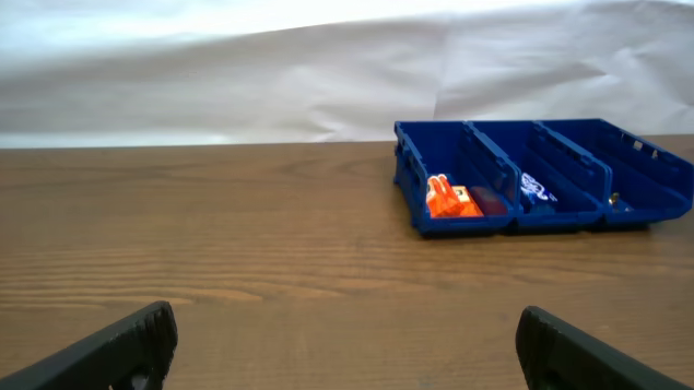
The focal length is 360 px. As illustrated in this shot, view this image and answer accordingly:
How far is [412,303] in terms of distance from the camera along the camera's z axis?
0.317 meters

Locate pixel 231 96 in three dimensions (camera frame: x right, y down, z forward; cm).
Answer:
(-18.1, -15.3, 54.8)

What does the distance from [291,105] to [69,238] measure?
34.1 centimetres

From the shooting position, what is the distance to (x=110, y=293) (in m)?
0.316

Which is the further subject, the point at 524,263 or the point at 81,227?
the point at 81,227

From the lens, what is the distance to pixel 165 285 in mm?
327

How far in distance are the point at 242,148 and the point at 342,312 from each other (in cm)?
37.2

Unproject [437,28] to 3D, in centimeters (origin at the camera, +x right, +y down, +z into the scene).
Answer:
(13.2, -24.2, 51.7)

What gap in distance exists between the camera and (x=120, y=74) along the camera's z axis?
0.521 m

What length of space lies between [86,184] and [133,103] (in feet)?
0.481

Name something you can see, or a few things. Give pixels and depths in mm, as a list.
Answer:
- white backdrop (324, 65): 532 mm
- tray (510, 163): 369 mm

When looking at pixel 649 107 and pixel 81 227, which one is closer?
pixel 81 227

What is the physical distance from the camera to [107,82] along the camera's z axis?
525 millimetres

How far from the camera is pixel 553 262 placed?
366 millimetres

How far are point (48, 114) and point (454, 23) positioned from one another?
2.094 ft

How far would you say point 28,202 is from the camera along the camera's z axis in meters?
0.438

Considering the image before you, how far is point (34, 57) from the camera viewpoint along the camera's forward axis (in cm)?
50.0
